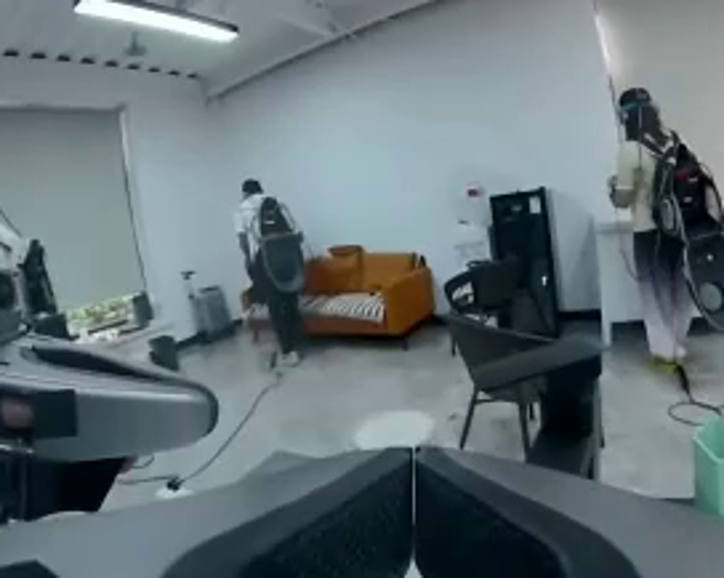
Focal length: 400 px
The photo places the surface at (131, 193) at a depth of 3.69 m.
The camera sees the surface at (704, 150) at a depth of 2.06 m.
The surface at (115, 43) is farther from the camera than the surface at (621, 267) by 0.78 m.
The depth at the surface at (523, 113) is 2.60 m.
